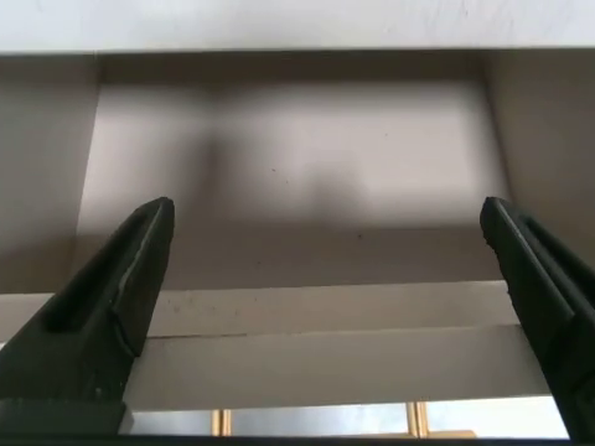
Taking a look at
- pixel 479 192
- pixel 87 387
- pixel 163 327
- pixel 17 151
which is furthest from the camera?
pixel 479 192

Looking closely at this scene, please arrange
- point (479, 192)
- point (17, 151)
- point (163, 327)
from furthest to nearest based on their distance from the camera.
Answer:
point (479, 192) → point (17, 151) → point (163, 327)

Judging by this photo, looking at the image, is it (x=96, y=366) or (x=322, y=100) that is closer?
(x=96, y=366)

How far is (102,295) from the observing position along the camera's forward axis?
0.093 m

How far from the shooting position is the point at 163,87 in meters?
0.343

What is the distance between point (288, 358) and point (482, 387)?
0.052 metres

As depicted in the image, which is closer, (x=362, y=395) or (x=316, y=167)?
(x=362, y=395)

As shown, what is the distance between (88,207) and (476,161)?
30.7 centimetres

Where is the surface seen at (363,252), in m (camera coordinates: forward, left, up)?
(0.314, -0.051, -0.022)

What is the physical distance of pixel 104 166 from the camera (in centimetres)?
31.8

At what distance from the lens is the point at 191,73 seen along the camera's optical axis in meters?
0.349

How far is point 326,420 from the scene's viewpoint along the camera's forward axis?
26.1 centimetres

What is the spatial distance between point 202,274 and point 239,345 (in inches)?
8.04

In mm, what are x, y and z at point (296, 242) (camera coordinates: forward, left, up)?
(314, 0, -14)

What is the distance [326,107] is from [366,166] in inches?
2.49

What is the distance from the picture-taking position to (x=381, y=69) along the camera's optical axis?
0.363 metres

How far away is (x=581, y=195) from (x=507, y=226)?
186 millimetres

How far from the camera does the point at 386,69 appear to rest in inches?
14.28

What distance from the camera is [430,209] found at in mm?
327

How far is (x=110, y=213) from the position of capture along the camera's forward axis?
29.9cm

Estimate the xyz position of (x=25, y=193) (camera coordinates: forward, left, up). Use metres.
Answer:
(0.236, 0.158, 0.017)

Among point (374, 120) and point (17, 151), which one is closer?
point (17, 151)

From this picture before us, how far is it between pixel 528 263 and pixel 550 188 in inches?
8.59
